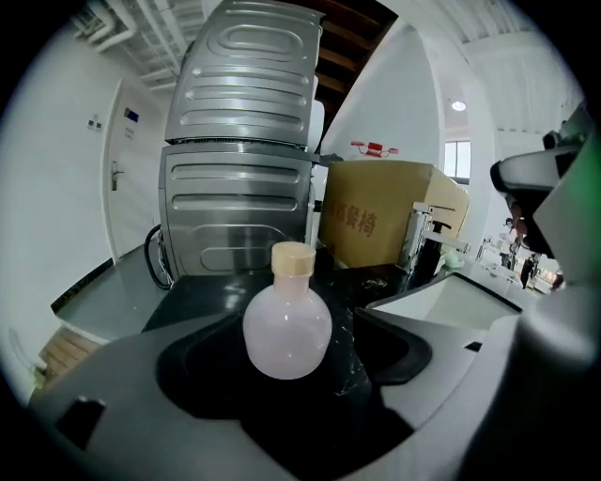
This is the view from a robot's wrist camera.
**Question:** What is the Euclidean distance between point 279,267 and the pale cap at pixel 293,258?
**Answer:** 13 mm

**Question:** What is the depth value of the pale cap at pixel 293,258?
**Answer:** 96 mm

**Question:** Estimate the distance from the camera to point 401,243.
**Answer:** 359 mm

**Question:** Nearer to camera: point 329,208, or point 337,294?
**Answer:** point 337,294

**Question:** I wonder if point 250,237 is further away from the camera than point 413,224. True or false?
**Answer:** true

